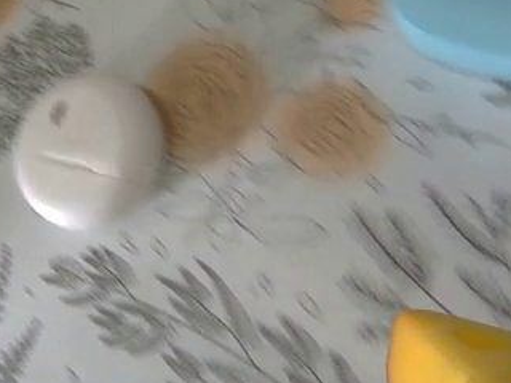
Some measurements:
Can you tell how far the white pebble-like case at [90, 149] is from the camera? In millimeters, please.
184 mm

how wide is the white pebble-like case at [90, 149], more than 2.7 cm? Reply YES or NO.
YES

